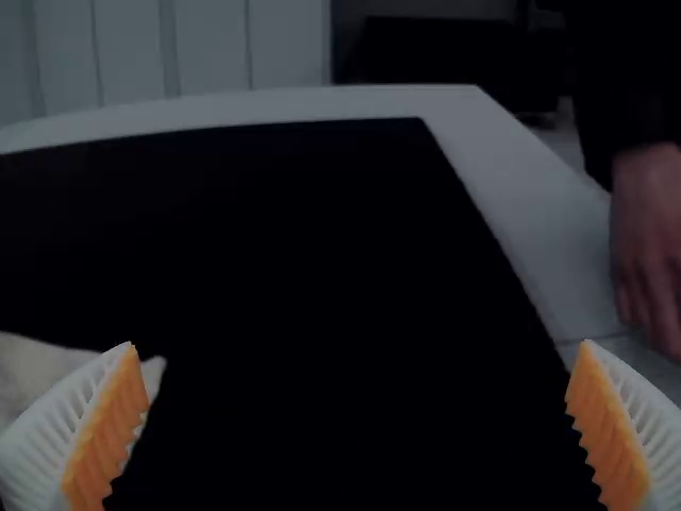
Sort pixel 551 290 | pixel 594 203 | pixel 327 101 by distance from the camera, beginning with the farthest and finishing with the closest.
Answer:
pixel 327 101
pixel 594 203
pixel 551 290

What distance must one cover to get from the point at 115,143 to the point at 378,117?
40.6cm

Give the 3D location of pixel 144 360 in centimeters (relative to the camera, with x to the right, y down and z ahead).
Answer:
(-14.5, 6.7, 39.3)

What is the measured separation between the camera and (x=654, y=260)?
358mm

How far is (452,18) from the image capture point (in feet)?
11.275

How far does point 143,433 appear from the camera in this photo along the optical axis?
1.090 ft

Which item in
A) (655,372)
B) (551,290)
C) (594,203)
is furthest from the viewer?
(594,203)

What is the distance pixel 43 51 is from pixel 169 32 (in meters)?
0.893

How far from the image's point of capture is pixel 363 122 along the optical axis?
2.782ft

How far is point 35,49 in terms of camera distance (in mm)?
2997

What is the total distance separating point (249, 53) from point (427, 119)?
263.9cm

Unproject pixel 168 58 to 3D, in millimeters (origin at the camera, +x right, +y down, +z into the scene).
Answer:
(-1080, -1252, 3185)

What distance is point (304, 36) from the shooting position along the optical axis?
10.464ft

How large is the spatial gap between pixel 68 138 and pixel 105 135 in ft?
0.244

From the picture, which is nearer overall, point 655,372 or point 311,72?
point 655,372

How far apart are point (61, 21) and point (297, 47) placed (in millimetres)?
1542

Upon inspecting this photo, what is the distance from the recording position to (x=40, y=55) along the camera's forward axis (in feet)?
9.952

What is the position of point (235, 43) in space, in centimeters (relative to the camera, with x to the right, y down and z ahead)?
(-66.2, -131.1, 318.0)

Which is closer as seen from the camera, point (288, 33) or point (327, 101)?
point (327, 101)

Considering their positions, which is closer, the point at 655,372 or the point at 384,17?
the point at 655,372

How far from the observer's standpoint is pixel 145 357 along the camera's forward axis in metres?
0.396

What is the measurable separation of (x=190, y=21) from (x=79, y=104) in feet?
3.005

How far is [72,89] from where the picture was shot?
10.513ft
